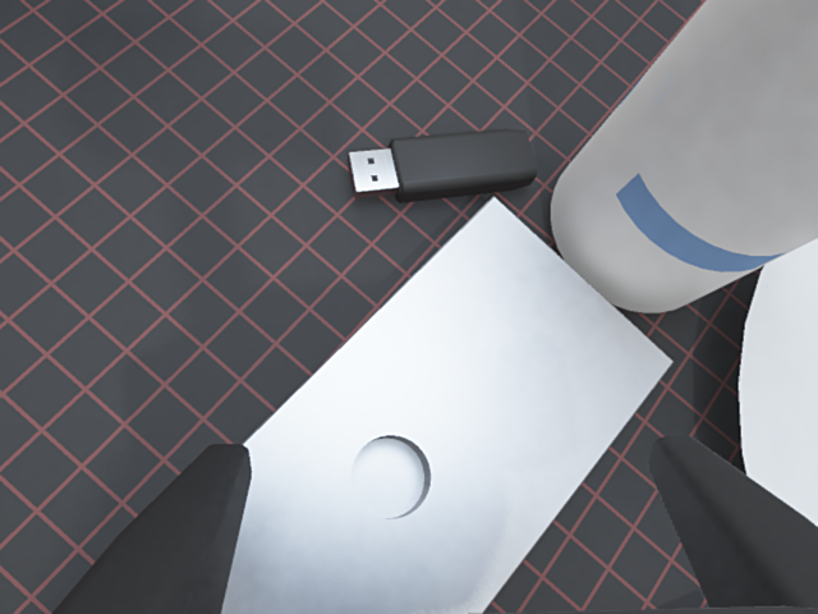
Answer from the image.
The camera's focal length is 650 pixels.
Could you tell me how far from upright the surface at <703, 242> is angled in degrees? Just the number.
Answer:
0
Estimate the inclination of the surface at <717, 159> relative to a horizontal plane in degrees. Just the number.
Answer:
90
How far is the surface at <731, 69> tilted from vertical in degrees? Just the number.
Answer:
0
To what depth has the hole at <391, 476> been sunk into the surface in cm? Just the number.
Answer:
0.8
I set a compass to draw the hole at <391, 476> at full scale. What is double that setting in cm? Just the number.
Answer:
1.9
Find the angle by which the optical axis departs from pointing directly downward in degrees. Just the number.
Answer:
20
